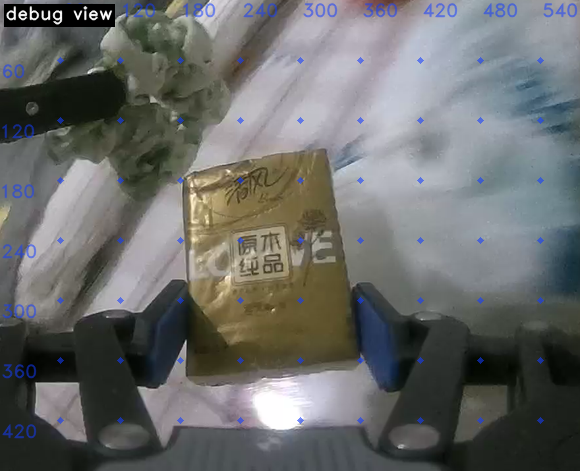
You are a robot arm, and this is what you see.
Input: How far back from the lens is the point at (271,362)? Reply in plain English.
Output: I'd estimate 12.0 centimetres.
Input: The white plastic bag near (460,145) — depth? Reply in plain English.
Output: Maybe 21.5 centimetres.
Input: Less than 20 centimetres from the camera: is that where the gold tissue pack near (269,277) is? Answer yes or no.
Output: Yes
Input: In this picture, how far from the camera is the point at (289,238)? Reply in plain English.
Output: That's 13.4 centimetres.
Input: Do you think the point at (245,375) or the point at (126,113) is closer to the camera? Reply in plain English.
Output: The point at (245,375), it seems.
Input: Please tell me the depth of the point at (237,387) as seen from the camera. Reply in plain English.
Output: Depth: 31.1 centimetres.
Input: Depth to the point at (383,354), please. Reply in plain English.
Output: Roughly 10.0 centimetres from the viewpoint.
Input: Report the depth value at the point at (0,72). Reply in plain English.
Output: Approximately 67.6 centimetres.
